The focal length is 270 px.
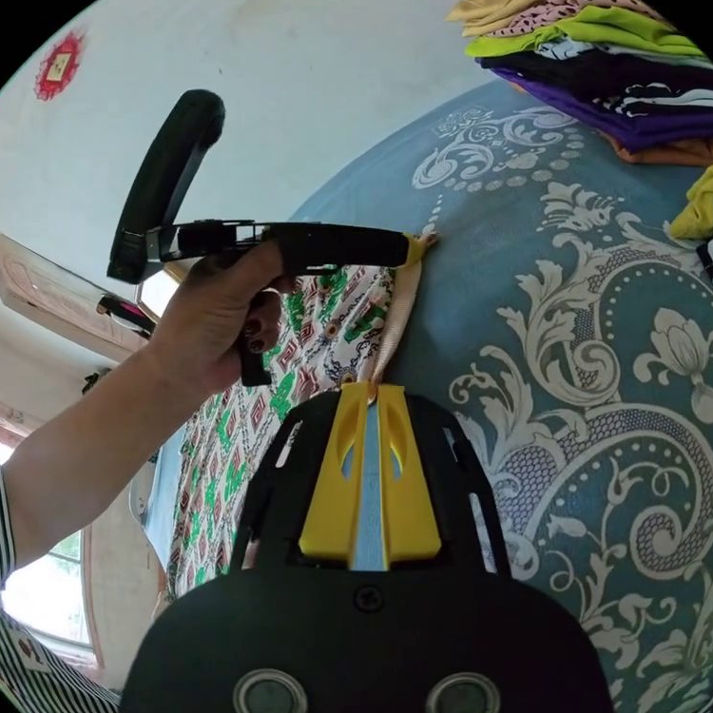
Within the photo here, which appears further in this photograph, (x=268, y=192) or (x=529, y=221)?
(x=268, y=192)

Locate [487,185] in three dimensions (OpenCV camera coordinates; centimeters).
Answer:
(16.1, -22.4, 28.2)

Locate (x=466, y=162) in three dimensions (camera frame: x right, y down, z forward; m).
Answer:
(0.165, -0.312, 0.342)

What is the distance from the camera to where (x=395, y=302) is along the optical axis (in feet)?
0.910

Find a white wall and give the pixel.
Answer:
(291, 44)

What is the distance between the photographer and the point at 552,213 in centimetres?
19.8

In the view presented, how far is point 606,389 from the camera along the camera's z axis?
4.62 inches

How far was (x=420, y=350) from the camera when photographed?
0.787ft

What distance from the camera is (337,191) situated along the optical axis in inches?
27.13

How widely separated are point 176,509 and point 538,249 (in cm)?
94.5

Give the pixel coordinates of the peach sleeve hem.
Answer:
[400, 310]

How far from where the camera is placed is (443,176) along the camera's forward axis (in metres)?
0.363

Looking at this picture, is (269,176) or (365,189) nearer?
(365,189)

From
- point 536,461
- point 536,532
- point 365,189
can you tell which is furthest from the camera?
point 365,189

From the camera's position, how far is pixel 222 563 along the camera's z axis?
320 millimetres

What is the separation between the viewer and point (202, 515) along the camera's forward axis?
450 millimetres

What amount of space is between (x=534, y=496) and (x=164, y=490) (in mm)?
1228

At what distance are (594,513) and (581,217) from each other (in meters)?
0.242

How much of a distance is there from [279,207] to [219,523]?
3.213ft

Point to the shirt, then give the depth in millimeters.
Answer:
[329, 310], 382 millimeters
